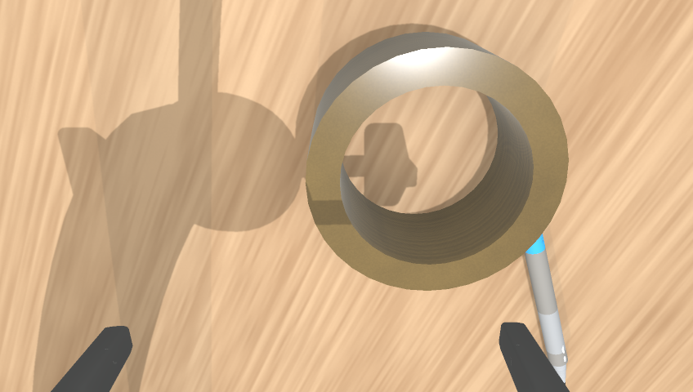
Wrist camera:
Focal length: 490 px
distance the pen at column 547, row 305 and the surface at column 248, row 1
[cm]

21.4

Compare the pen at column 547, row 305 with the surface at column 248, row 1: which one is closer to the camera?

surface at column 248, row 1

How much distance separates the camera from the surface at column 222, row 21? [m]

0.214

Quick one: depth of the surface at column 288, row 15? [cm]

21.3

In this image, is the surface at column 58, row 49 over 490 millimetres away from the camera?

no

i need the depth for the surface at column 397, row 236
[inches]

9.0

